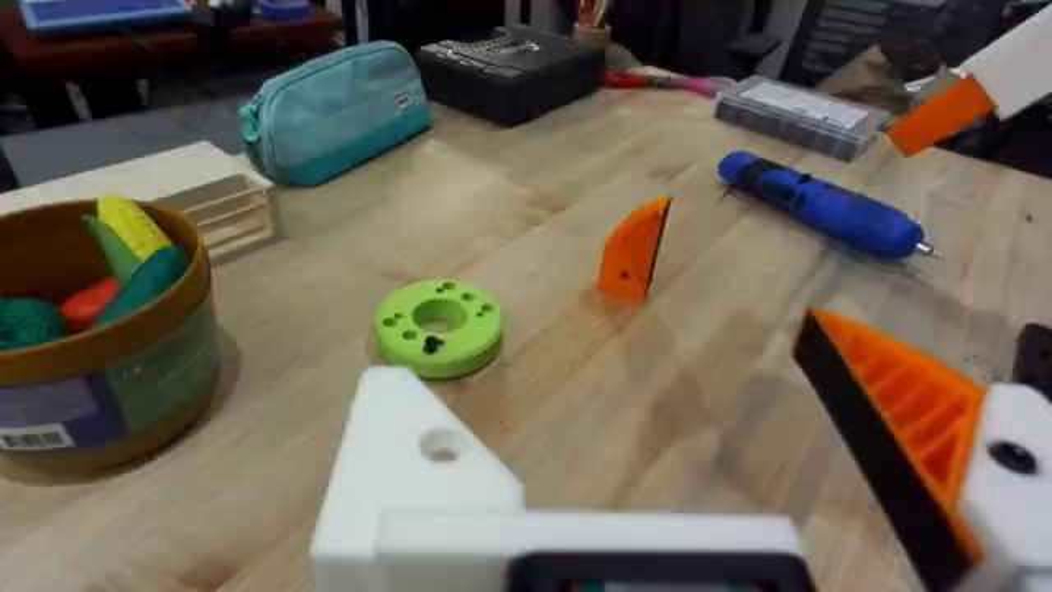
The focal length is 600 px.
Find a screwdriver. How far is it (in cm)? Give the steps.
Position in the image: (845, 214)
Edges: (821, 231), (839, 188)
Size in the image = √((839 − 821)² + (231 − 188)²) = 47 px
Physical size ≈ 4.2 cm
Distance = focal length × physical size ÷ size in the image = 600 × 4.2 ÷ 47 = 53.6 cm
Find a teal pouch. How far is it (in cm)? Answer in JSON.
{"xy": [334, 112], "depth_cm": 59.5}
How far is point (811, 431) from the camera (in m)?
0.386
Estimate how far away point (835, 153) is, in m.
0.743
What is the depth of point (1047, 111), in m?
1.508
